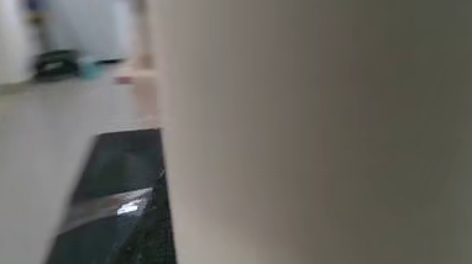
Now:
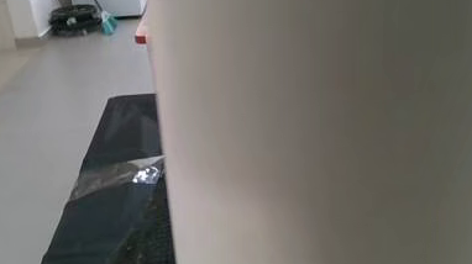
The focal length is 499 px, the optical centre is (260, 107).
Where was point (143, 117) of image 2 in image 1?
[127, 154]
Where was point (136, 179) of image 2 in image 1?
[121, 212]
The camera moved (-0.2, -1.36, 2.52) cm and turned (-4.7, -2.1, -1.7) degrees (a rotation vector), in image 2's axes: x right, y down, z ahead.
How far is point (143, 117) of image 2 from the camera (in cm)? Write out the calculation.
Match in image 1: (127, 154)
Lens distortion: small
Corrected for the turn = (127, 154) rotated by (4.7, 2.1, 1.7) degrees = (146, 109)
Disparity in y = 109 − 117 = -8 px, too small to triangulate
Estimated depth ≈ 74.2 cm
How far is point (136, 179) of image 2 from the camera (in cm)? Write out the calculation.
Match in image 1: (121, 212)
Lens distortion: small
Corrected for the turn = (121, 212) rotated by (4.7, 2.1, 1.7) degrees = (140, 165)
Disparity in y = 165 − 179 = -14 px
Pixels from centre = 165 − 107 = 58 px
Depth = (focal length × move down − pixels from centre × move ahead) ÷ disparity = (499 × (-1.36) − 58 × 2.52) ÷ (-14) = (-678.64 − 146.16) ÷ (-14) = -824.8 ÷ (-14) = 58.9 cm
